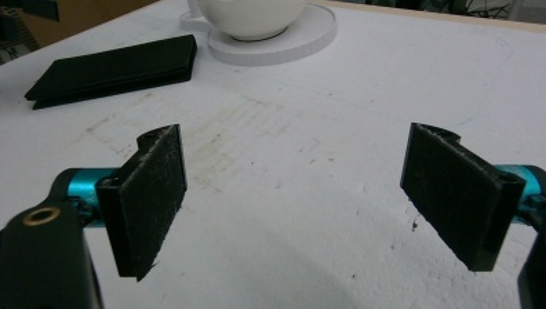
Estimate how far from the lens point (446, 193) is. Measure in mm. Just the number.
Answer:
87
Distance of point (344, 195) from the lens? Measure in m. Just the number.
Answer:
0.192
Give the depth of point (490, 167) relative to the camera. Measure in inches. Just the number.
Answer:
3.0
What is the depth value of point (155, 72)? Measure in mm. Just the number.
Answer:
326
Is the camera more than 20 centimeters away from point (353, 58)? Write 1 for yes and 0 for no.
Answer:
1
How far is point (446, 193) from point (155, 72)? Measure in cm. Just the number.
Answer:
31.5
